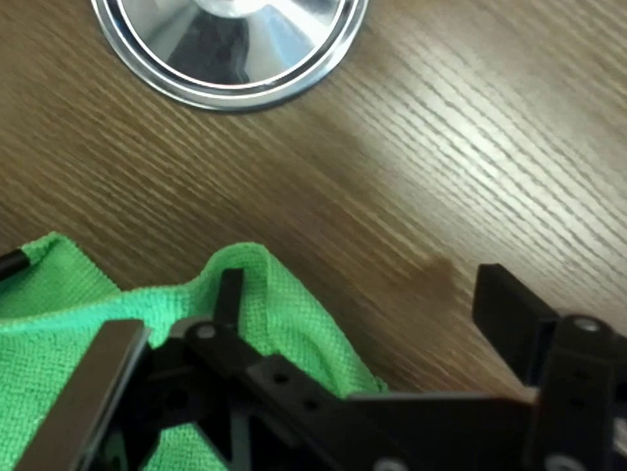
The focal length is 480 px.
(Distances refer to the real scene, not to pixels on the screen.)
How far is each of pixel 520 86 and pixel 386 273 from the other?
0.296 feet

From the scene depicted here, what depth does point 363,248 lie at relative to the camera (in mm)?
195

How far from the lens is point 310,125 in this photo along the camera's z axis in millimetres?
191

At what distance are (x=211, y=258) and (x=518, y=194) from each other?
125 millimetres

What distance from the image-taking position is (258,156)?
18.9 cm

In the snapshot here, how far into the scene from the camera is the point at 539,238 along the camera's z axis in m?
0.198

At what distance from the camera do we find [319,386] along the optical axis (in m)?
0.092

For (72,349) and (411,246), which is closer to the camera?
(72,349)

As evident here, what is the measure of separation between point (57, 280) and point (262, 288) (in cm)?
8.1

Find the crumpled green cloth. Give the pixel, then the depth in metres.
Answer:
(29, 373), 0.172 metres

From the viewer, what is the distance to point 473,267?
0.198 metres

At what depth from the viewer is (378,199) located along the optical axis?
19.5 cm

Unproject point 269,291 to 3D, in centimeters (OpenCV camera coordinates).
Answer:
(-1.7, 2.1, 17.8)

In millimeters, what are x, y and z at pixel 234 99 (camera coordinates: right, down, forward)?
(-31, -53, 184)

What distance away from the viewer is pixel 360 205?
0.637ft

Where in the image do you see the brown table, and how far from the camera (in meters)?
(388, 197), 0.196 meters

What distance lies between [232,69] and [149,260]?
0.268 feet
